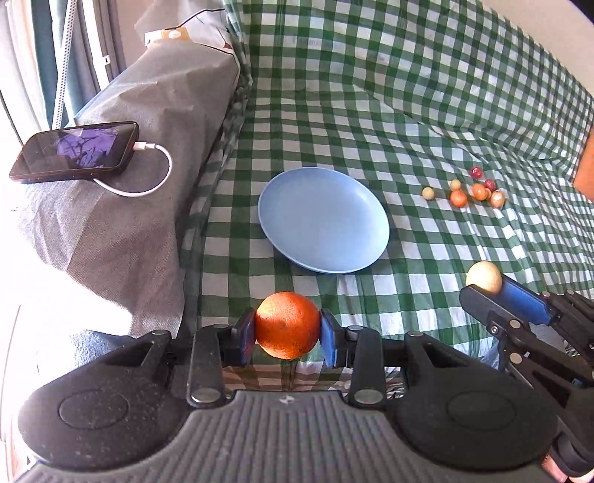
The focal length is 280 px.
Give the depth of pixel [480, 186] relative to the camera. Use centimetres. A rough figure will do. Tell me briefly.
Answer:
About 51 centimeters from the camera.
The orange at [287, 325] — depth in centimetres? A rough figure will do. Tell me briefly.
Answer:
It's about 12 centimeters away.
How far does the checked cloth at [408, 111] lie from the point of view of this shot in centimetres? A rough figure will do. Tell me briefly.
Answer:
64 centimeters or so.
What's the distance to pixel [164, 279] from the camera position in centimetres? A rough figure will do. Tell me briefly.
Answer:
I'd say 25 centimeters.
What's the depth of pixel [484, 330] in this frame in centimetres? A rough figure will do. Tell me briefly.
Answer:
It's roughly 35 centimeters from the lens.
What's the 3D distance pixel [230, 320] to the checked cloth at [408, 111] in centimetres? A rough figure will do. Tell me briefly.
Answer:
I get 69 centimeters.
